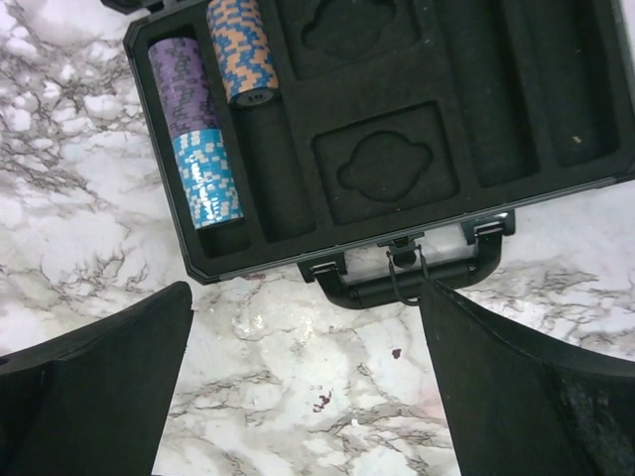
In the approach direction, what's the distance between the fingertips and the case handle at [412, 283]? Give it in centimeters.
9.0 cm.
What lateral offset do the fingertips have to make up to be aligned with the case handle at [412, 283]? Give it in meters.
0.078 m to the right.
